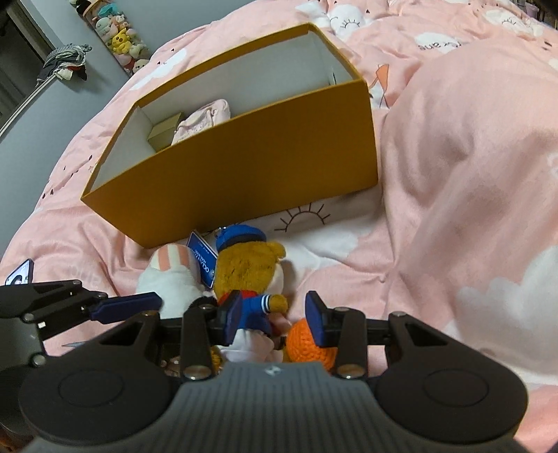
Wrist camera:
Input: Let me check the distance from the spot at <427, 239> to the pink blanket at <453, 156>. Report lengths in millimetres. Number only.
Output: 59
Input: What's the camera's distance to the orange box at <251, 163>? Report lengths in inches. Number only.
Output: 8.3
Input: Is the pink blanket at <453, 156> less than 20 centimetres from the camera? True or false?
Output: True
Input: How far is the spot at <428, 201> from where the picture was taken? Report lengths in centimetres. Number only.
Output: 17.6
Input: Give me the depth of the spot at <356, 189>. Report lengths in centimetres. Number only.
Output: 24.7
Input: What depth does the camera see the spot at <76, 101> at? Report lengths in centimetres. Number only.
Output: 120.1
